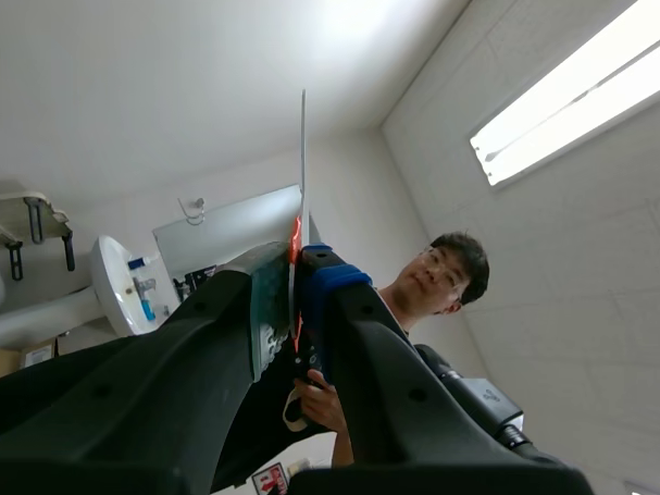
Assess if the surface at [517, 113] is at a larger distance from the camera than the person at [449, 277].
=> yes
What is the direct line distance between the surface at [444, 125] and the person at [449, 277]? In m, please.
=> 1.25
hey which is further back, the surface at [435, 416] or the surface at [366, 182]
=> surface at [366, 182]
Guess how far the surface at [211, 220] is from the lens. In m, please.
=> 2.40
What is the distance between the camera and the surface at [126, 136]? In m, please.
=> 1.71
